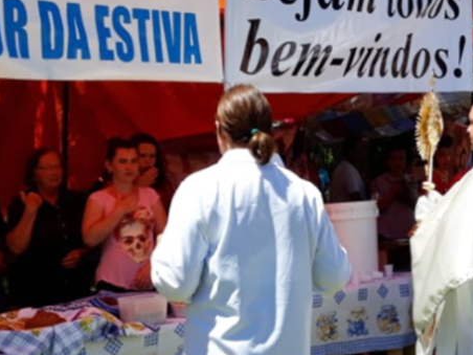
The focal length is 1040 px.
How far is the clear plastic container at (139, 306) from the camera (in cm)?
464.5
